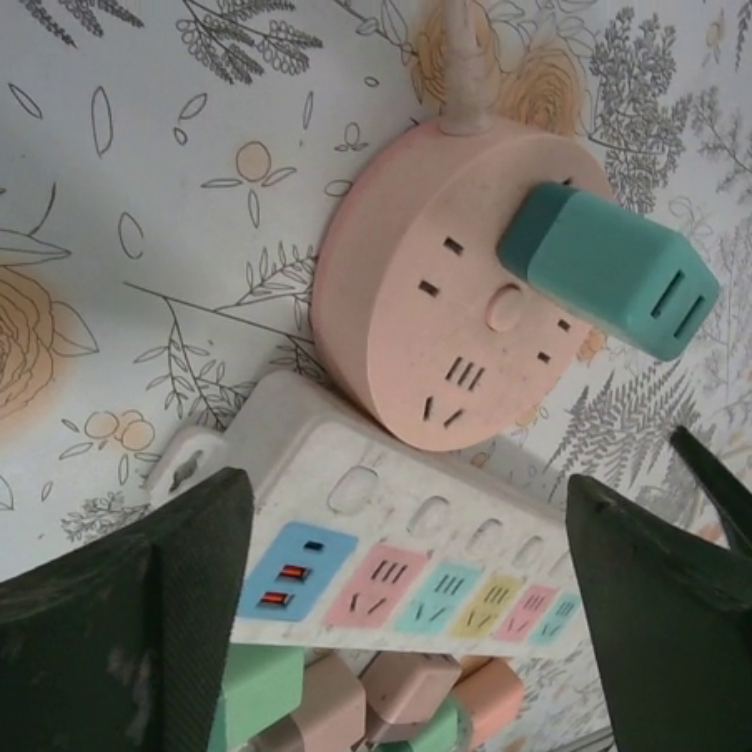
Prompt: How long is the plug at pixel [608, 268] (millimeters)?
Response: Looks like 58 mm.

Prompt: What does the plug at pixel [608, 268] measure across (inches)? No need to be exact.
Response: It measures about 1 in.

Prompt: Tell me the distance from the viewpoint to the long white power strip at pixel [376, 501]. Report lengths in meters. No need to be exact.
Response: 0.20 m, roughly.

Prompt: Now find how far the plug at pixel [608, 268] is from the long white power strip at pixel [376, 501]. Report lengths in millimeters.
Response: Somewhere around 96 mm.

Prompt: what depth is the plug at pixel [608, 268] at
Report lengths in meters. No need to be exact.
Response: 0.16 m, roughly.

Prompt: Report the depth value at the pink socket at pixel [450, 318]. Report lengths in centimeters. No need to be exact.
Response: It's about 18 cm away.

